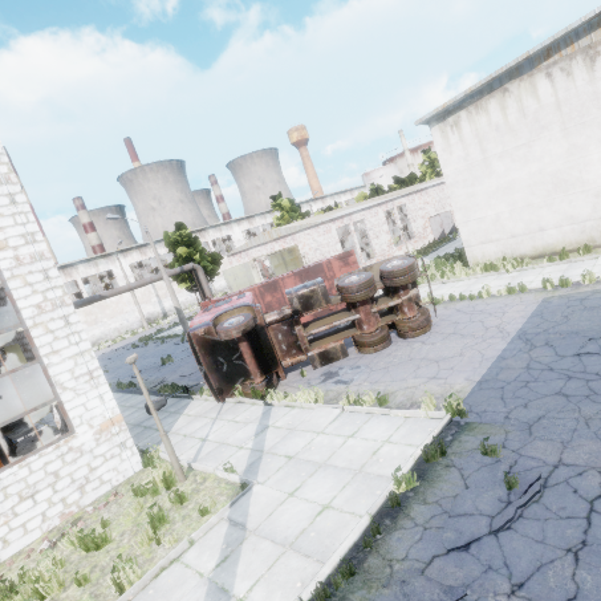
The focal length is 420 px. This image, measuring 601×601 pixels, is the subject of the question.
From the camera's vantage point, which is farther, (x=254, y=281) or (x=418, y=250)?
(x=254, y=281)

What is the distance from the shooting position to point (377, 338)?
14.6 metres

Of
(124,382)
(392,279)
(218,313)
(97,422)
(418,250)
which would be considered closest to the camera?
(97,422)

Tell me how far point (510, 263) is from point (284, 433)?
1322cm

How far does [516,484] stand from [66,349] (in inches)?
425

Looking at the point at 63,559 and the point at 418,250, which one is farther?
the point at 418,250

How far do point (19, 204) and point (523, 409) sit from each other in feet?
41.9

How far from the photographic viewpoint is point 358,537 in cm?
666

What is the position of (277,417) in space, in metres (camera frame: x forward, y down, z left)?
(12.43, 3.37, 0.61)

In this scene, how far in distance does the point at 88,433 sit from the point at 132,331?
44.1 m

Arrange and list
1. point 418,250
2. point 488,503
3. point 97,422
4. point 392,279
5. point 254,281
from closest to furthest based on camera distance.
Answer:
point 488,503 → point 97,422 → point 392,279 → point 418,250 → point 254,281

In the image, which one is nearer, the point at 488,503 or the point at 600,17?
the point at 488,503

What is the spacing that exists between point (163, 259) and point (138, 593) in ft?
241

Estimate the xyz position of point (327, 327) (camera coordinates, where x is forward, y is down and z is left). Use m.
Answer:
(14.87, 0.93, -0.98)

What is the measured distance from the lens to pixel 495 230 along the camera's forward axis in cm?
2021

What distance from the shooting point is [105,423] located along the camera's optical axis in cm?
1193

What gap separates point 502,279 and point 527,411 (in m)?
11.1

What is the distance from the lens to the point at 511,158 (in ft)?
61.0

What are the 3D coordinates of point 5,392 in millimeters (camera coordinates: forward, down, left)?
(22517, 4556, 14602)

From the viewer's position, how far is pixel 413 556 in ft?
19.5

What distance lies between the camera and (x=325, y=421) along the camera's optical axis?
1093cm

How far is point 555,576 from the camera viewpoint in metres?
4.88

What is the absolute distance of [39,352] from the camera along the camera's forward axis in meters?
11.3
